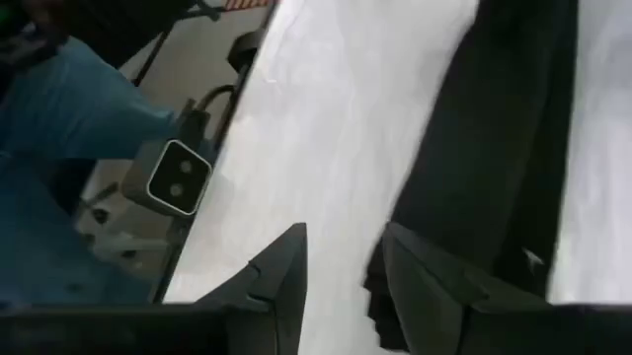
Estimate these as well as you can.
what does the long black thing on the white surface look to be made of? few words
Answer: Dark fabric, by the look of it
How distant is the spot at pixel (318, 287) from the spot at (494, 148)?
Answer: 13.0 centimetres
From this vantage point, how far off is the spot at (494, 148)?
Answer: 18.1 centimetres
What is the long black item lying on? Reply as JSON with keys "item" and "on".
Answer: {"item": "long black item", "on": "white surface"}
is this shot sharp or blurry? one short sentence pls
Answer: The image is soft and somewhat blurry.
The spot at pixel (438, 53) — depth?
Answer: 23.8 centimetres
